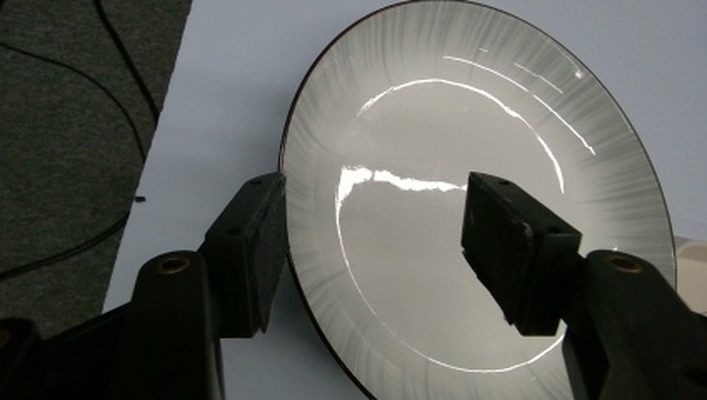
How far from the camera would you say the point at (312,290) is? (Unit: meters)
about 0.122m
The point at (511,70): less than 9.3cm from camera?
no
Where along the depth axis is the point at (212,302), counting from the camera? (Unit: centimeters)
about 6.6cm
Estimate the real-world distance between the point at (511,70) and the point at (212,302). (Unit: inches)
about 6.9in
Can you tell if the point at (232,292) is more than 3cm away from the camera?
yes
